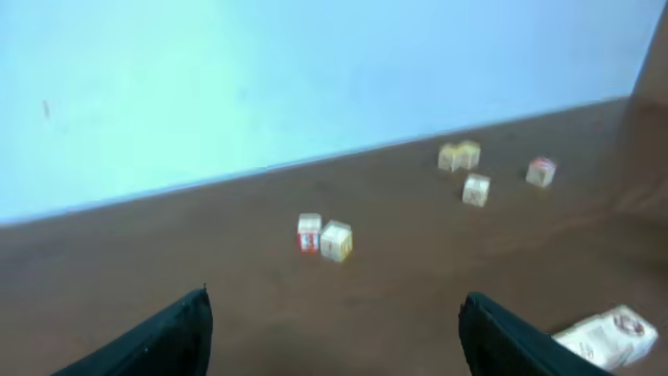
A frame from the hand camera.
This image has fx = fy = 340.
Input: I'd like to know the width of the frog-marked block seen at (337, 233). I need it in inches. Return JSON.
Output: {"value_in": 1.6}
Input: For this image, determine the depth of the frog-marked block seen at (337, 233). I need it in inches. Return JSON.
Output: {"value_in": 16.5}
